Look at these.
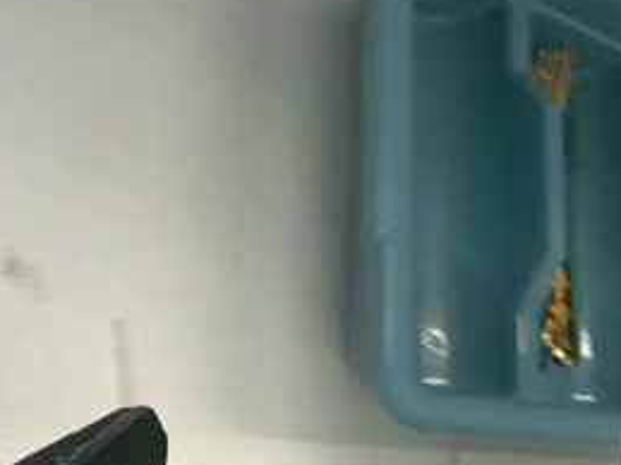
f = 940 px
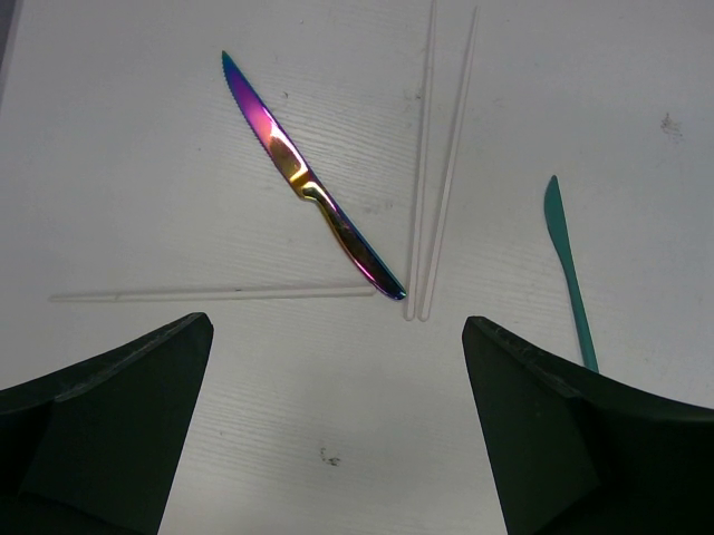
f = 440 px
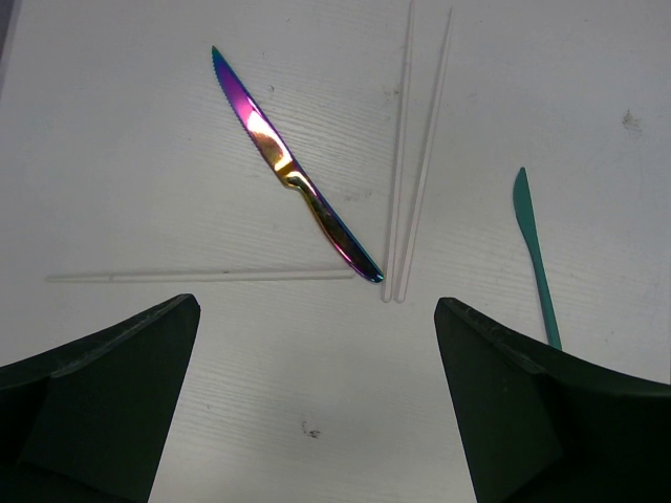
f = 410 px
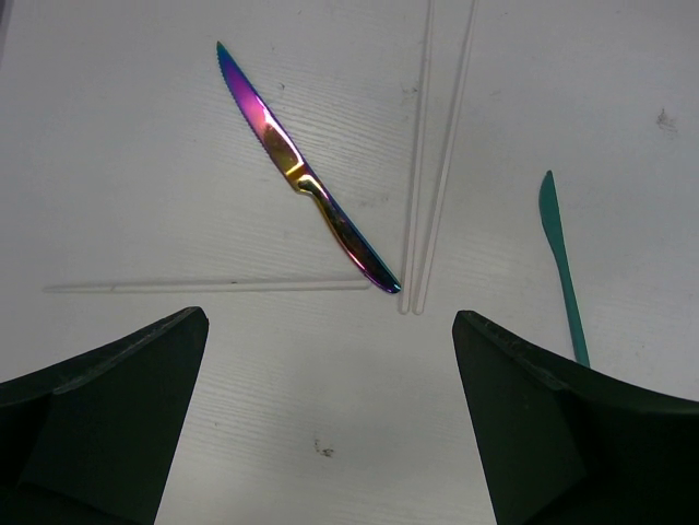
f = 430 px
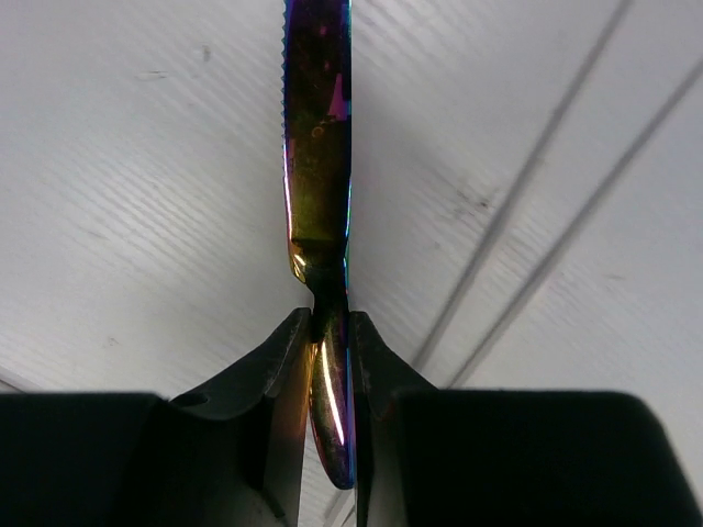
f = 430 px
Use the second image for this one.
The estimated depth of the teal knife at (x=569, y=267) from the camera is 32.1 centimetres.
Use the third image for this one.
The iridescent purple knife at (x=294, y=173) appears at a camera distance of 31.0 centimetres.
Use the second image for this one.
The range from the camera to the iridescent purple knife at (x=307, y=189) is 31.1 centimetres.
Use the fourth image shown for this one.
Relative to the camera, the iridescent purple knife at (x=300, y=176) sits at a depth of 30.3 centimetres.
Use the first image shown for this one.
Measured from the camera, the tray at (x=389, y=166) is 42.7 centimetres away.
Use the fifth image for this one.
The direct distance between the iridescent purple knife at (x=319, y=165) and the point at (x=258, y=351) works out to 5.4 centimetres.
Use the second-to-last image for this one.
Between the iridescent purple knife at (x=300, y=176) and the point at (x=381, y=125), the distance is 6.9 centimetres.
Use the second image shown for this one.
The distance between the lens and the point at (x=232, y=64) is 30.7 centimetres.
